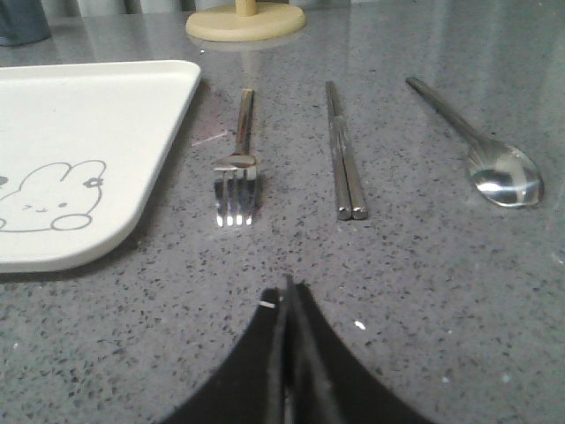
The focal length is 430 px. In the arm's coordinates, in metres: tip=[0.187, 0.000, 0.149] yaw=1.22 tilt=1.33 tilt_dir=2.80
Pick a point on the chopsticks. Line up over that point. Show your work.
Chopsticks: pixel (344, 159)
Spot straight below the gripper: (303, 411)
Gap right in the picture ≈ 0.033 m
Gap up in the picture ≈ 0.155 m
Picture right, in the arm's axes = (cos(yaw), sin(yaw)) = (cos(1.22), sin(1.22)) = (0.344, 0.939)
Picture up, in the arm's axes = (-sin(yaw), cos(yaw)) = (-0.939, 0.344)
Move = gap right * picture right + gap up * picture up = 0.033 * (0.344, 0.939) + 0.155 * (-0.939, 0.344) = (-0.134, 0.084) m
Goal = tip + move = (0.187, 0.000) + (-0.134, 0.084) = (0.053, 0.084) m
Distance to move = sqrt((-0.134)^2 + 0.084^2) = 0.158 m
Lined up before moving (within 0.02 m)? 0.158 >= 0.02, so no
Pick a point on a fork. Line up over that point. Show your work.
Fork: pixel (239, 169)
Spot straight below the gripper: (303, 411)
Gap right in the picture ≈ -0.028 m
Gap up in the picture ≈ 0.130 m
Picture right, in the arm's axes = (cos(yaw), sin(yaw)) = (cos(1.22), sin(1.22)) = (0.344, 0.939)
Picture up, in the arm's axes = (-sin(yaw), cos(yaw)) = (-0.939, 0.344)
Move = gap right * picture right + gap up * picture up = -0.028 * (0.344, 0.939) + 0.130 * (-0.939, 0.344) = (-0.132, 0.018) m
Goal = tip + move = (0.187, 0.000) + (-0.132, 0.018) = (0.055, 0.018) m
Distance to move = sqrt((-0.132)^2 + 0.018^2) = 0.133 m
Lined up before moving (within 0.02 m)? 0.133 >= 0.02, so no
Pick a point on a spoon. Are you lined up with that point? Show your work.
Spoon: pixel (490, 150)
Spot straight below the gripper: (303, 411)
Gap right in the picture ≈ 0.113 m
Gap up in the picture ≈ 0.142 m
Picture right, in the arm's axes = (cos(yaw), sin(yaw)) = (cos(1.22), sin(1.22)) = (0.344, 0.939)
Picture up, in the arm's axes = (-sin(yaw), cos(yaw)) = (-0.939, 0.344)
Move = gap right * picture right + gap up * picture up = 0.113 * (0.344, 0.939) + 0.142 * (-0.939, 0.344) = (-0.094, 0.155) m
Goal = tip + move = (0.187, 0.000) + (-0.094, 0.155) = (0.093, 0.155) m
Distance to move = sqrt((-0.094)^2 + 0.155^2) = 0.181 m
Lined up (within 0.02 m)? 0.181 >= 0.02, so no
